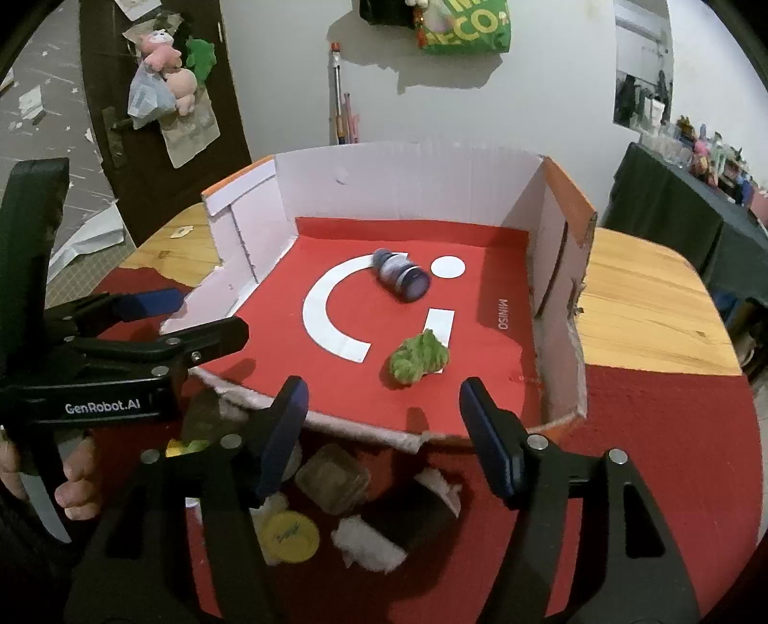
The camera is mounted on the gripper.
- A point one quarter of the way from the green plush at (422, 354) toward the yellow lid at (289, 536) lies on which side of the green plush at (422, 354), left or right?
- left
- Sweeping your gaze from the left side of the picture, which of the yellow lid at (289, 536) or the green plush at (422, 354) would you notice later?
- the green plush
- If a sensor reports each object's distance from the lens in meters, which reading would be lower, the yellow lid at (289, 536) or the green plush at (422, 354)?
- the yellow lid
